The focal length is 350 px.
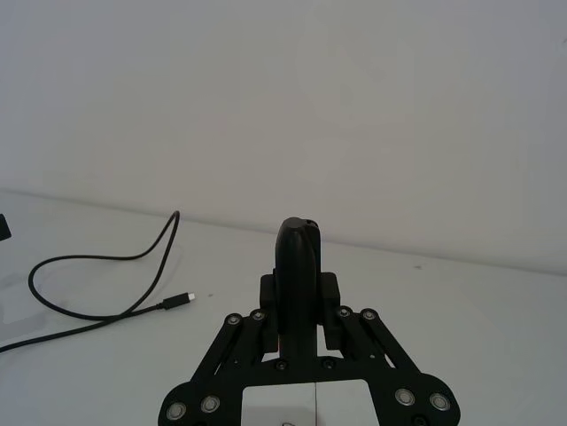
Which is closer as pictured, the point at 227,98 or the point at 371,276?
the point at 371,276

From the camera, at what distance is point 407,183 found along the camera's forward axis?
471 millimetres

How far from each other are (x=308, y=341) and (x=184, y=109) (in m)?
0.419

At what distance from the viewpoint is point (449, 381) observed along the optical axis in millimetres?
288

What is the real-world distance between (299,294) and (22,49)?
0.572 meters

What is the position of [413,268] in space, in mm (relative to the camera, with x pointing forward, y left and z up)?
(414, -153, -66)

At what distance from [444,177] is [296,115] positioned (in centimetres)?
21.0

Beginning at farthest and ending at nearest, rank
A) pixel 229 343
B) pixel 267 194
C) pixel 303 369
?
pixel 267 194
pixel 229 343
pixel 303 369

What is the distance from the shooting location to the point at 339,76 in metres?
0.434

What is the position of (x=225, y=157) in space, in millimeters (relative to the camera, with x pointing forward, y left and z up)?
(508, 87, 81)

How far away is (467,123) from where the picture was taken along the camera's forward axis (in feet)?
1.372

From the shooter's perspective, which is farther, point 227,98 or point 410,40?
point 227,98

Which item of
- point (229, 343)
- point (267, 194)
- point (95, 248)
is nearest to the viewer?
point (229, 343)

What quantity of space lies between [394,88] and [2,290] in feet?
1.633

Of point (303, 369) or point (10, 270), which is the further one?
point (10, 270)

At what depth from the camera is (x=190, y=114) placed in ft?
1.604

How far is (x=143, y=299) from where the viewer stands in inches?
13.88

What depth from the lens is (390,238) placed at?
510 mm

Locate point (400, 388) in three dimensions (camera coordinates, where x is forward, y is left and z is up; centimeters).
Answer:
(10.3, -3.4, -5.2)

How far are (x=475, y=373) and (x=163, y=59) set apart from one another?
0.500 metres

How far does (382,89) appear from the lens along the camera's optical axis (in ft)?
1.413

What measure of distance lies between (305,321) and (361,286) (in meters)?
0.244

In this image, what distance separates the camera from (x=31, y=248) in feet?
1.411
